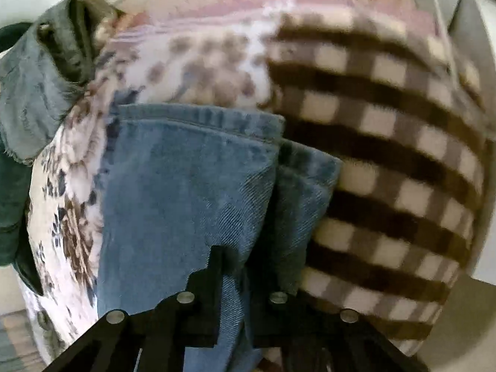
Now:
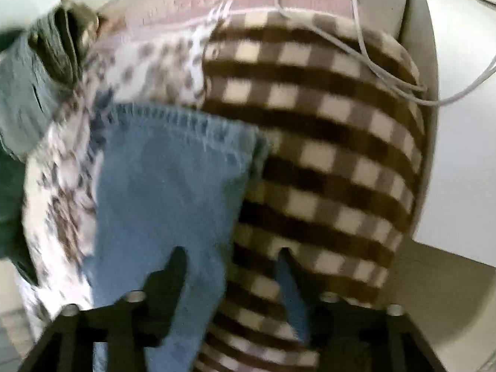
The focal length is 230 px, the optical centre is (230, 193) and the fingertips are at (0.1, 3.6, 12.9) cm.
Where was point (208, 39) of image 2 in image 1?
[272, 37]
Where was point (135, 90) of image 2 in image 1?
[166, 92]
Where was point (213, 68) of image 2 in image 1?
[285, 74]
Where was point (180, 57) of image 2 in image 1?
[230, 55]
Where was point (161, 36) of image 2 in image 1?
[199, 29]
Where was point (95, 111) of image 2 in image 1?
[113, 114]
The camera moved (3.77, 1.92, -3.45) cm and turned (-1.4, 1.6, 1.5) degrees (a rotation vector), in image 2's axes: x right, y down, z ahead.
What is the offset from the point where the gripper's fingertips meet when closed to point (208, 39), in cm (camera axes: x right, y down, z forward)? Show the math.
Same point in image 1: (272, 37)
Lens distortion: too large to triangulate
Depth ≈ 15.1 cm
Right of the camera ≈ -1.7 cm
Down from the camera ≈ -12.1 cm
From the fingertips = (right, down, depth) - fingertips = (-1.7, -12.1, 15.1) - (0.1, 3.6, 12.9) = (-1.8, -15.7, 2.2) cm
Is that point where the fingertips would close? no
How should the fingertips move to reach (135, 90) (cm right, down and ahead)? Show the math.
Same point in image 1: (166, 92)
Lens distortion: too large to triangulate
Depth ≈ 20.0 cm
Right of the camera ≈ -9.6 cm
Down from the camera ≈ -10.4 cm
From the fingertips = (right, down, depth) - fingertips = (-9.6, -10.4, 20.0) - (0.1, 3.6, 12.9) = (-9.7, -14.0, 7.1) cm
Is that point where the fingertips would close? no
